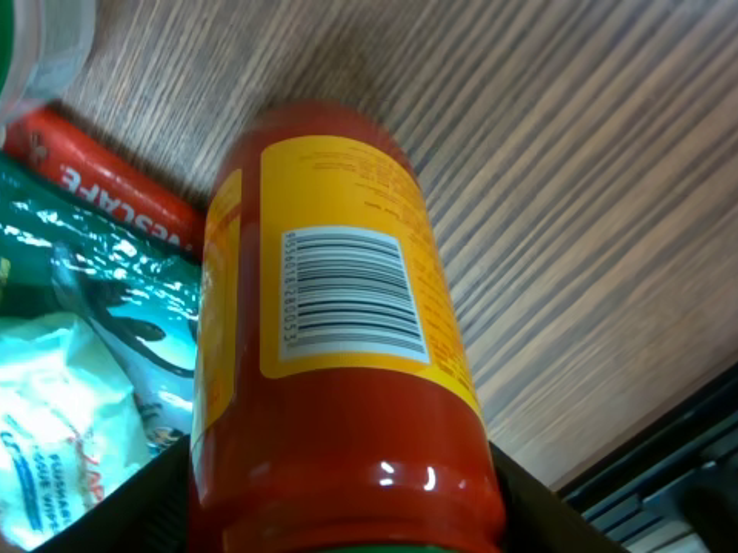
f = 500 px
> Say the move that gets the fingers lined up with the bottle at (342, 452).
I'd say 0.1cm to the right and 2.4cm up.
